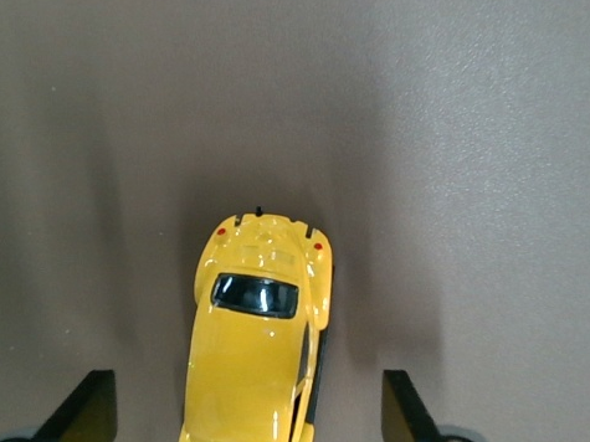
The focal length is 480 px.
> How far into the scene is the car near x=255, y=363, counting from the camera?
14 cm
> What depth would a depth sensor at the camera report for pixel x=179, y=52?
17 cm
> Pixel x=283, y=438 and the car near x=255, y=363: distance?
3 cm
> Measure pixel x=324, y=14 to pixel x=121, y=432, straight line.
18 cm
